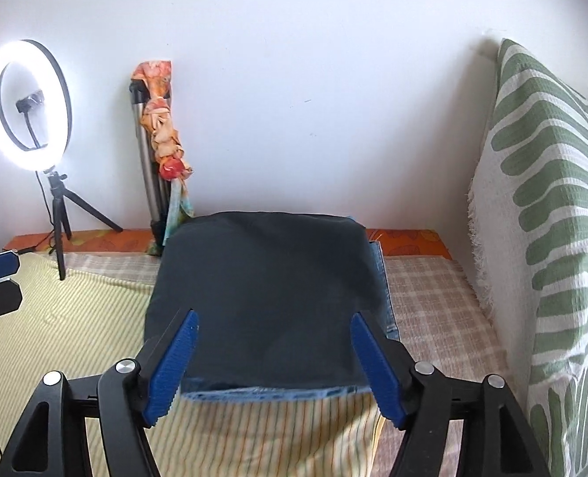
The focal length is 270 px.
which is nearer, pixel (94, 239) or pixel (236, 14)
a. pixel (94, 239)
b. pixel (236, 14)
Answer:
b.
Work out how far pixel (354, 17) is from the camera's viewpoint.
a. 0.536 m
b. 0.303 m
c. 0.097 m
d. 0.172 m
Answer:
b.
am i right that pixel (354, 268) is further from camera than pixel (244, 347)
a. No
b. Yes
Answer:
b.
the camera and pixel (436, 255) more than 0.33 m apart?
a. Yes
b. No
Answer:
a.
